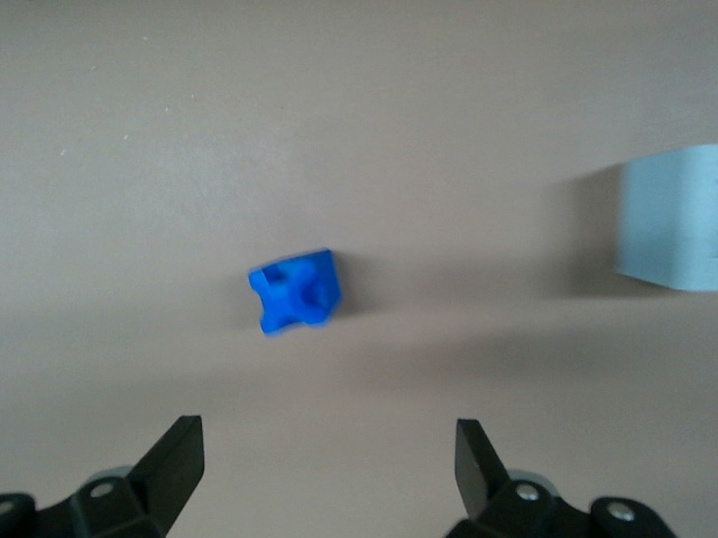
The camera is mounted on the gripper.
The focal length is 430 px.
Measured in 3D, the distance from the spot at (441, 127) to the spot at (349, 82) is 8.2 cm.
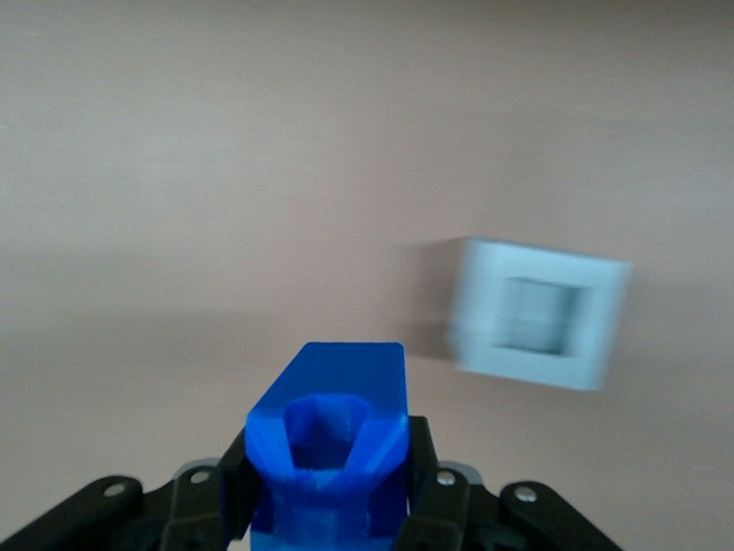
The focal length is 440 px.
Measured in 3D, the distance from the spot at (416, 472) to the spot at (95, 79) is 40.6 cm.
